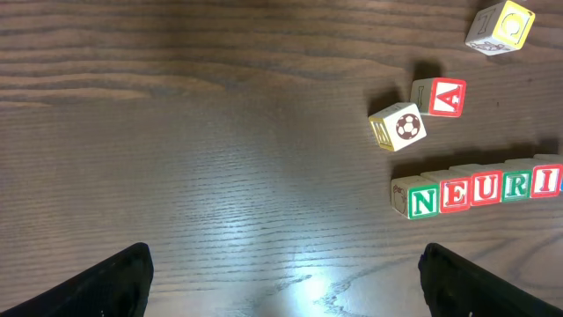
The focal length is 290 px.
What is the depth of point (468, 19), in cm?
25.3
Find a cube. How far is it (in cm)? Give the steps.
Location: (501, 25)
Edges: (475, 17), (525, 40)
Apparent size = √((525 − 475)² + (40 − 17)²) = 55 px
Real size ≈ 4.3 cm
Depth = focal length × real size ÷ apparent size = 290 × 4.3 ÷ 55 = 22.7 cm
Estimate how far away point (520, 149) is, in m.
0.282
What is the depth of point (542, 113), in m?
0.279
